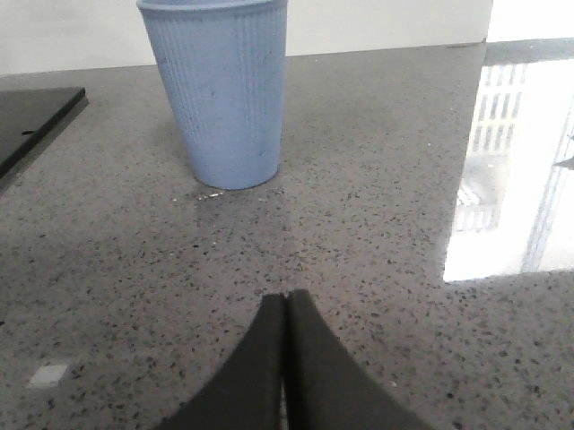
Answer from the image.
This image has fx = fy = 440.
Of the two, the spot at pixel (138, 190) and the spot at pixel (546, 319), the farther is the spot at pixel (138, 190).
Measured from the camera, the spot at pixel (472, 404) sits behind the spot at pixel (308, 376) by 8.0 cm.
Seen from the camera, the spot at pixel (551, 259) lies at a depth of 21.4 cm.
Comparing the spot at pixel (188, 149) with the spot at pixel (472, 402), the nearer to the camera is the spot at pixel (472, 402).
